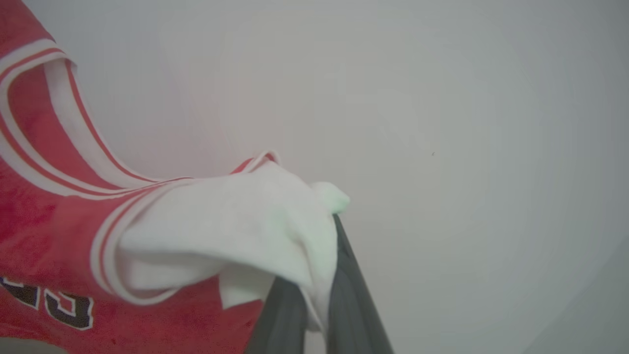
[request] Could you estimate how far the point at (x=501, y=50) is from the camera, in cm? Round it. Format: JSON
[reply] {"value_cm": 27}
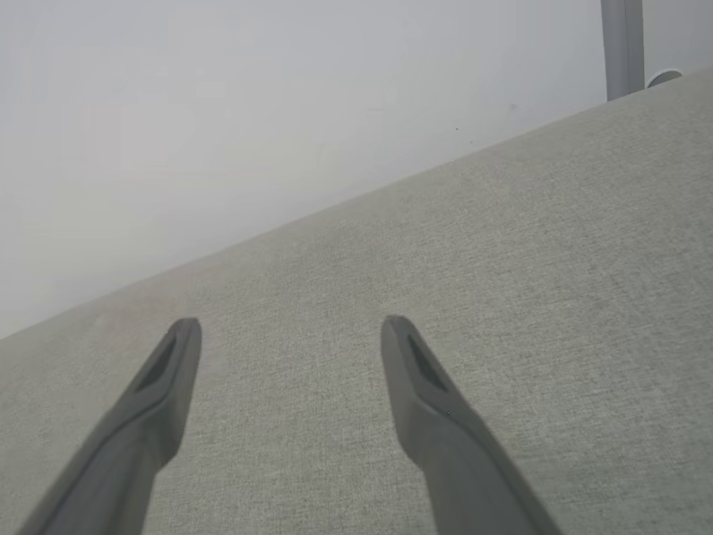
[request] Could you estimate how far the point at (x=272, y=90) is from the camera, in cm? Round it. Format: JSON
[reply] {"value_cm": 52}
